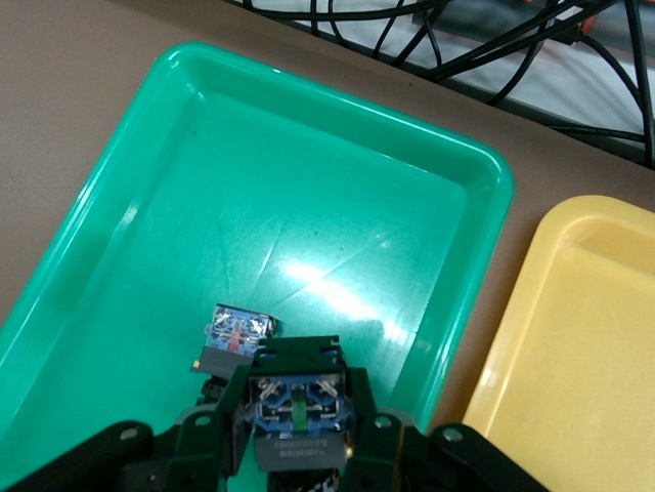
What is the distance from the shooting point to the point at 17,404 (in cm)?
24.8

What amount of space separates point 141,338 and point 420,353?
0.176m

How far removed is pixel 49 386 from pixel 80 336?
35 mm

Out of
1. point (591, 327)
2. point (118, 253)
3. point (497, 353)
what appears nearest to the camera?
point (497, 353)

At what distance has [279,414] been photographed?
13.4 cm

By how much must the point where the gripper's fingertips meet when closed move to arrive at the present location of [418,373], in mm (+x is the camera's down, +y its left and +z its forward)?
(13, -62, 66)

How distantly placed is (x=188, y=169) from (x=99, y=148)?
71mm

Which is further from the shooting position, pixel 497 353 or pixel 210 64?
pixel 210 64

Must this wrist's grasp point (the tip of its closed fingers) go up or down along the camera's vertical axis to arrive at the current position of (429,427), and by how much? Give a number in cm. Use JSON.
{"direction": "down", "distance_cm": 4.0}

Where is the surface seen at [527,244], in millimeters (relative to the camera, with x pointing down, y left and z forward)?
(-2, -128, 256)

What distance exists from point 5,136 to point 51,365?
0.173 metres

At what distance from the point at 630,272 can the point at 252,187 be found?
0.251m

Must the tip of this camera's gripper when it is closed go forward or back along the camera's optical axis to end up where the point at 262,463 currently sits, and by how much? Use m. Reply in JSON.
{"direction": "back", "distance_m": 0.033}

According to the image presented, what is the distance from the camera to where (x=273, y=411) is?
0.134m

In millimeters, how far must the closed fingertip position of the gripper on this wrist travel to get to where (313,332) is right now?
86

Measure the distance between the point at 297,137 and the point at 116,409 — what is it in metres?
0.213

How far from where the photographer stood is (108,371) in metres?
0.251

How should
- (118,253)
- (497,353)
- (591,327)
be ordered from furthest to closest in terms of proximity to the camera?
(118,253), (591,327), (497,353)

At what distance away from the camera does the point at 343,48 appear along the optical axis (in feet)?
0.961

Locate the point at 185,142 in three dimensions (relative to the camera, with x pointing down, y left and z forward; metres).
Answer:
(-0.074, 0.103, 0.280)

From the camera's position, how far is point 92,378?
0.822ft

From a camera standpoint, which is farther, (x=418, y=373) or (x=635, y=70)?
(x=635, y=70)

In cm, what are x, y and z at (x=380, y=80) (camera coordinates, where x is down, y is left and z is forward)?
(-12.1, -3.6, 28.6)

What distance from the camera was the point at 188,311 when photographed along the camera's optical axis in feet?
0.842

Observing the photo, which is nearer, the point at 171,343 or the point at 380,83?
the point at 171,343

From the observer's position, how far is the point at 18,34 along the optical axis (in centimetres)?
30.8

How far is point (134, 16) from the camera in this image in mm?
307
